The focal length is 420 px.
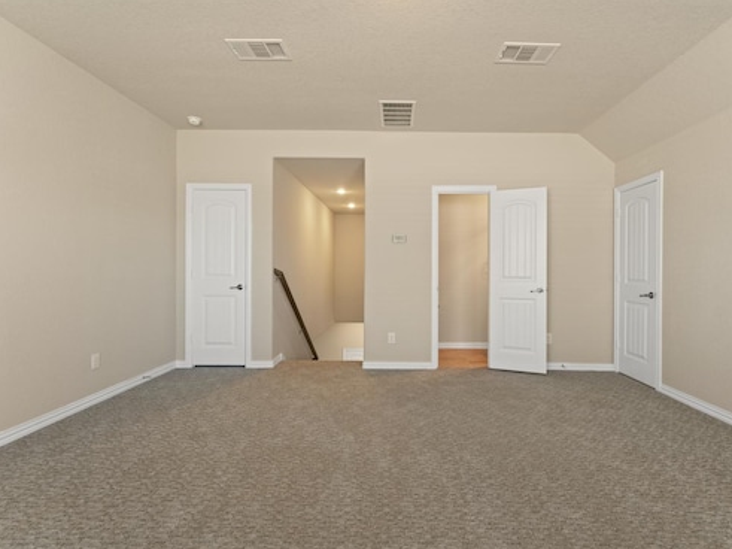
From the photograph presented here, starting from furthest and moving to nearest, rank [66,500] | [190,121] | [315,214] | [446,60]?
1. [315,214]
2. [190,121]
3. [446,60]
4. [66,500]

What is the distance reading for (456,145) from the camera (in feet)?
16.0

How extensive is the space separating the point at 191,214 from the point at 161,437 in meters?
2.81

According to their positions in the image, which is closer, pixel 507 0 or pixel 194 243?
pixel 507 0

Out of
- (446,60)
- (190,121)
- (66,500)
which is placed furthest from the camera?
(190,121)

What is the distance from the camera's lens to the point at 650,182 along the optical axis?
404 cm

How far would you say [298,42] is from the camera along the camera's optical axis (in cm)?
303

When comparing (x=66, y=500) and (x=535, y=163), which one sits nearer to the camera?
(x=66, y=500)

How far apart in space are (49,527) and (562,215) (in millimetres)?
4998

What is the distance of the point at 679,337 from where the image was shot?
3.67m

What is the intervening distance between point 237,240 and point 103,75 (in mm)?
2002

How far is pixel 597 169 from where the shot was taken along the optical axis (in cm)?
473

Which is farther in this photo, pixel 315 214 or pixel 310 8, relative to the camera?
pixel 315 214

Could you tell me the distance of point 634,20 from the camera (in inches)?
99.1

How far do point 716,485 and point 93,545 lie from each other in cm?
305

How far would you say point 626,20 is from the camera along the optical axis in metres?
2.52

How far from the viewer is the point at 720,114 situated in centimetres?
315

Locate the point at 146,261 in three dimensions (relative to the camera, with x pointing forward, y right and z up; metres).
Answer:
(4.58, -2.25, 0.14)

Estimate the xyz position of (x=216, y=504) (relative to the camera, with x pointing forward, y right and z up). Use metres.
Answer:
(2.18, -0.72, -1.13)

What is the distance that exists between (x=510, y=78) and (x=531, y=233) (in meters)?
1.89

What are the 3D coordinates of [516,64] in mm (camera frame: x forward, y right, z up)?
(3186, 1189, 1647)

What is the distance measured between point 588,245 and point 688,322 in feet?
4.80

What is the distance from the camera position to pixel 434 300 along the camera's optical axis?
4930 mm
